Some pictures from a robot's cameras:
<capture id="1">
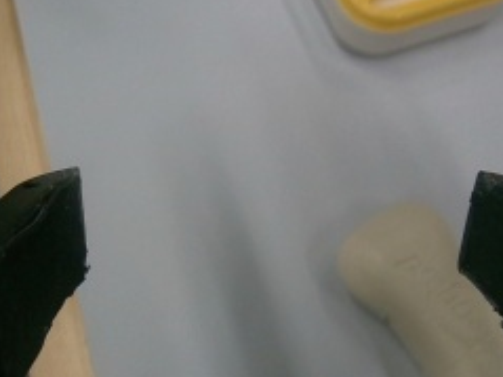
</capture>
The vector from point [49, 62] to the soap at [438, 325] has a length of two hundred twenty-one millimetres.
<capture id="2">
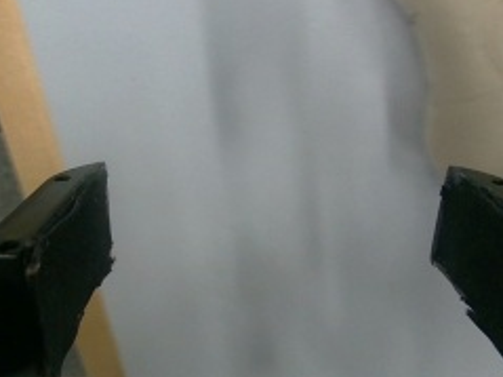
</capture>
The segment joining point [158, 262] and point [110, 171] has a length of forty-three millimetres.
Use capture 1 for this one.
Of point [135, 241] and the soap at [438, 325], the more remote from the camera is point [135, 241].
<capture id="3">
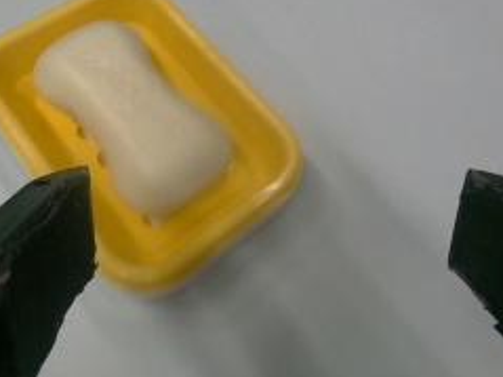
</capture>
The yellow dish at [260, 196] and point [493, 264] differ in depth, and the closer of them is point [493, 264].
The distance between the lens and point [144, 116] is one hundred seventy-five millimetres.
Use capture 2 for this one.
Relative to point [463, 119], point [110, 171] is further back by forty-one millimetres.
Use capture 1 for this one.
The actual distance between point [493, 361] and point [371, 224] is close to sixty-four millimetres.
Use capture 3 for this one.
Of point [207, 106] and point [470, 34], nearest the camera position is point [207, 106].
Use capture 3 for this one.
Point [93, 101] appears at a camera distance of one hundred seventy-seven millimetres.
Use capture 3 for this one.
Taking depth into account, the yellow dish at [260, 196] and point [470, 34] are one hundred seventy-nine millimetres apart.
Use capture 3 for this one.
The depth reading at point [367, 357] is one hundred ninety-four millimetres.
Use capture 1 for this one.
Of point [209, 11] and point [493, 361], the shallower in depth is point [493, 361].
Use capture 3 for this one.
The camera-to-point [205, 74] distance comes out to two hundred four millimetres.
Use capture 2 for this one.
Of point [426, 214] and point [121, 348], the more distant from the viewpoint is point [121, 348].
